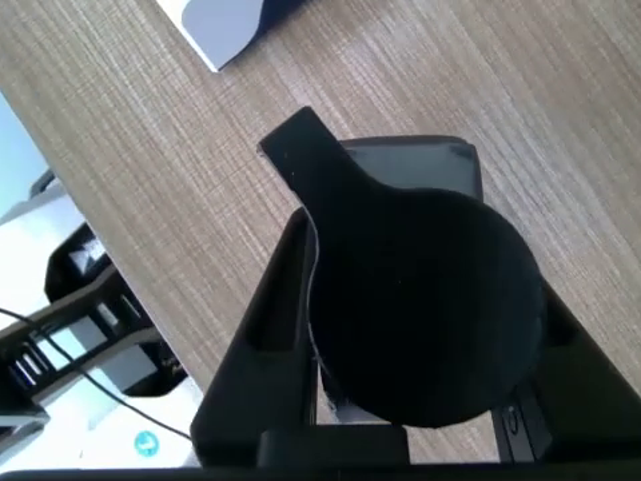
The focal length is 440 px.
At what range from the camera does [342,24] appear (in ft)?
0.687

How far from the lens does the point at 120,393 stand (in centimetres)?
81.9

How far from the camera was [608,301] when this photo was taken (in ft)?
0.624

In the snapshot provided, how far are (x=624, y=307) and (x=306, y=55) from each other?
19.1 cm

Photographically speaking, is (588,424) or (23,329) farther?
(23,329)

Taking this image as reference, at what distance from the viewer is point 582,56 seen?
0.191 meters

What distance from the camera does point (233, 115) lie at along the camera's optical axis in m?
0.219

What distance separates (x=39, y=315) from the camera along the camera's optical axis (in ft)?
2.289

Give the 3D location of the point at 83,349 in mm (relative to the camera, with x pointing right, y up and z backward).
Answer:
(-415, -191, -792)

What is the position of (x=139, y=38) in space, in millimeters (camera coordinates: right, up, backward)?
(-92, 103, -227)

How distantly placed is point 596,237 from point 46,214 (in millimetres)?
919

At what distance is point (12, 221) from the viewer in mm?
852

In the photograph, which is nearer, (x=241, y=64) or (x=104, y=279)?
(x=241, y=64)

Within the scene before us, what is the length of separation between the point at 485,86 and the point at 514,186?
0.161 feet

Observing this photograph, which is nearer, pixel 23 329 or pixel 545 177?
pixel 545 177

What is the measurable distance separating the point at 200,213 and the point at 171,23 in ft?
0.319

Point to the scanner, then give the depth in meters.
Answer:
(226, 20), 0.188 meters

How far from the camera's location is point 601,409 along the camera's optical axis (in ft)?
0.225

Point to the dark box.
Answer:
[413, 158]
